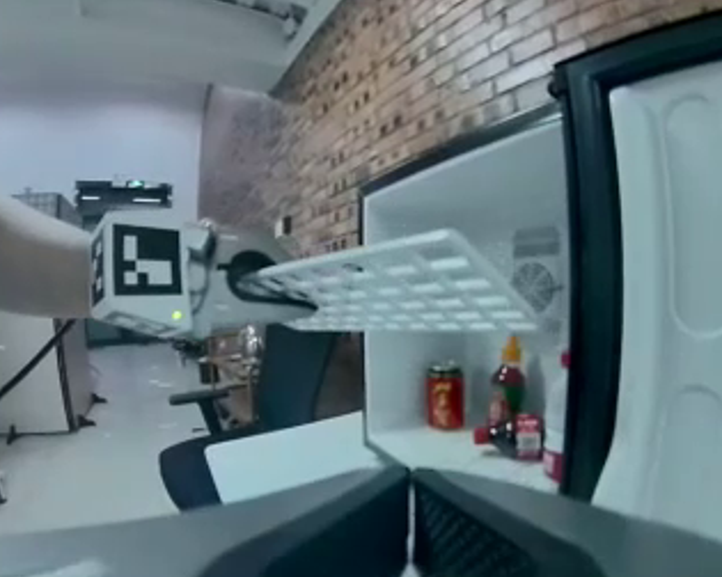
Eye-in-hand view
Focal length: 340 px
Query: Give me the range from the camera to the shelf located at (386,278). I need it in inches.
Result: 9.5 inches
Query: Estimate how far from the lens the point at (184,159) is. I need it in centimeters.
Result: 587.1 centimeters
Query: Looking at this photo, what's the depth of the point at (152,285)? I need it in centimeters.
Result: 23.8 centimeters
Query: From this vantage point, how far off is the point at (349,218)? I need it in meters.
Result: 1.306 meters
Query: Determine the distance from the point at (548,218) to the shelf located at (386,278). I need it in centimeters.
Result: 36.1 centimeters
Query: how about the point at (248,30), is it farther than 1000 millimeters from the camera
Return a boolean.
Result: true
